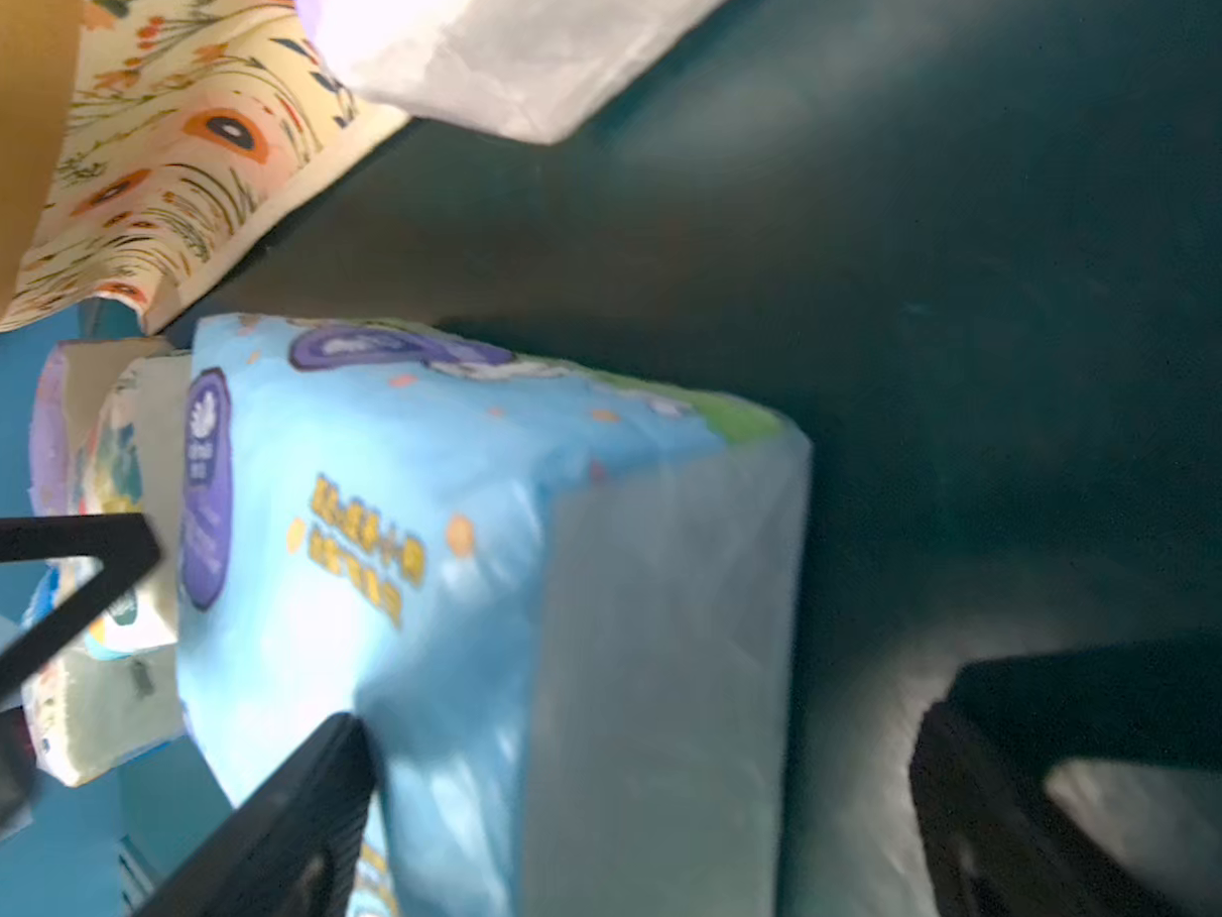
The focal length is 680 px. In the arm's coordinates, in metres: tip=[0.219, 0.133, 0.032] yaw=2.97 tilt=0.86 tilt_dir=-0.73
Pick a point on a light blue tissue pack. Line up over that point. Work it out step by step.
Light blue tissue pack: pixel (494, 545)
Where the gripper would land: (657, 779)
Offset right in the image ≈ -0.001 m
Offset up in the image ≈ 0.035 m
Image right, in the arm's axes = (cos(yaw), sin(yaw)) = (cos(2.97), sin(2.97)) = (-0.985, 0.171)
Image up, in the arm's axes = (-sin(yaw), cos(yaw)) = (-0.171, -0.985)
Move = offset right × image right + offset up × image up = -0.001 × (-0.985, 0.171) + 0.035 × (-0.171, -0.985) = (-0.005, -0.035) m
New position = tip + move = (0.219, 0.133) + (-0.005, -0.035) = (0.214, 0.098) m
Length of the move = √((-0.005)² + (-0.035)²) = 0.035 m
Lined up before moving (within 0.02 m)? 0.035 ≥ 0.02, so no
